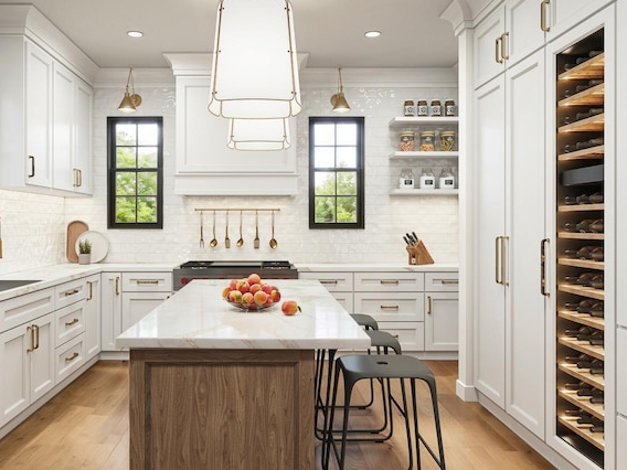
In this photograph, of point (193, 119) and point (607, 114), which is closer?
point (607, 114)

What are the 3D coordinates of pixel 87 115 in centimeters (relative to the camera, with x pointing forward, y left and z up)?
(537, 212, 112)

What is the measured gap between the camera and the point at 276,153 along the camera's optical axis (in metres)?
5.35

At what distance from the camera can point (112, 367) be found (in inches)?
191

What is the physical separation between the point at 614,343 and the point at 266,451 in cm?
147

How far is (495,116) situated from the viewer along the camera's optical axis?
373cm

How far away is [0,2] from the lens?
386 centimetres

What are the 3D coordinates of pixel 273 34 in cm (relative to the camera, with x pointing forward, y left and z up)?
(226, 16, 76)

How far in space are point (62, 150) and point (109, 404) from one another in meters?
2.14

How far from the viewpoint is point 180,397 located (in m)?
1.94

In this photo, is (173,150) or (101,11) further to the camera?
(173,150)

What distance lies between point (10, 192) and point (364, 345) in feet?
11.8

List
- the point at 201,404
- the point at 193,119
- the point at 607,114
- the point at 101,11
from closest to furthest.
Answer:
the point at 201,404
the point at 607,114
the point at 101,11
the point at 193,119

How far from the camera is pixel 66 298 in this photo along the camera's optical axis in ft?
13.5

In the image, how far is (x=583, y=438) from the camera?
9.38 feet

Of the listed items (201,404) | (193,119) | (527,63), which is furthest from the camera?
(193,119)

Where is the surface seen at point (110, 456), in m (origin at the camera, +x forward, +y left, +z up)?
(2.94, 1.06, -1.16)

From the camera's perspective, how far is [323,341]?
1886 mm

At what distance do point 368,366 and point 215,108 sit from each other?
50.6 inches

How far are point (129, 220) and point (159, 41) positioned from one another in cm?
175

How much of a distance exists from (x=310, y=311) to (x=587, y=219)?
1462 mm

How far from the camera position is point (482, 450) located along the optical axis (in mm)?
3199
